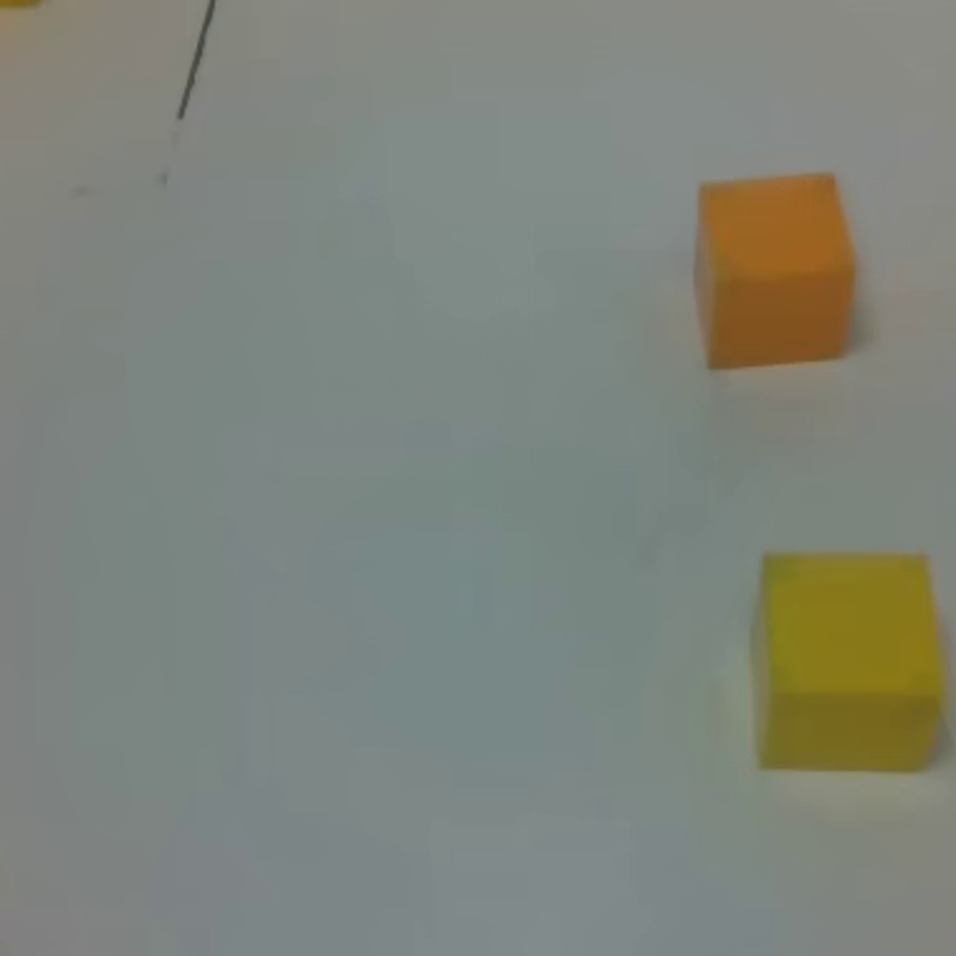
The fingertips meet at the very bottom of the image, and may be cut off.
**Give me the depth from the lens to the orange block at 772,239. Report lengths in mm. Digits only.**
428

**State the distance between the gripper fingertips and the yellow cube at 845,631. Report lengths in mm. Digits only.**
244

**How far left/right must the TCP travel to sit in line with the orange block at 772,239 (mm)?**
right: 95

